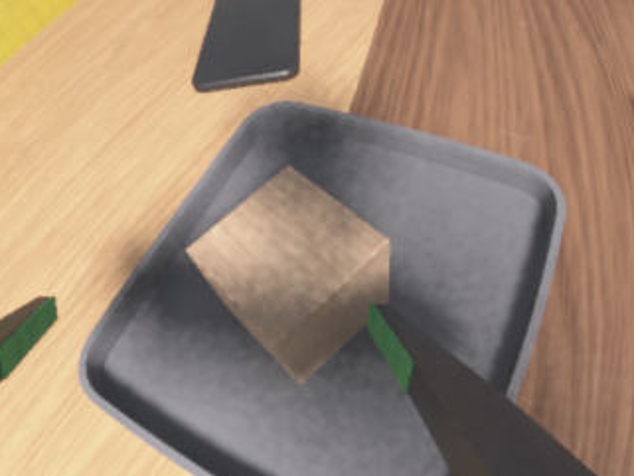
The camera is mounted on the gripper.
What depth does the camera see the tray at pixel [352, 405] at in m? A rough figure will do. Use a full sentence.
The distance from the camera to the tray at pixel [352, 405] is 0.16 m.
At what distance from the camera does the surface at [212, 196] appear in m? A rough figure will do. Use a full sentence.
From the viewpoint of this photo, the surface at [212, 196] is 0.22 m away.
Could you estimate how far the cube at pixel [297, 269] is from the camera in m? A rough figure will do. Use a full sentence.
The image puts the cube at pixel [297, 269] at a depth of 0.14 m.
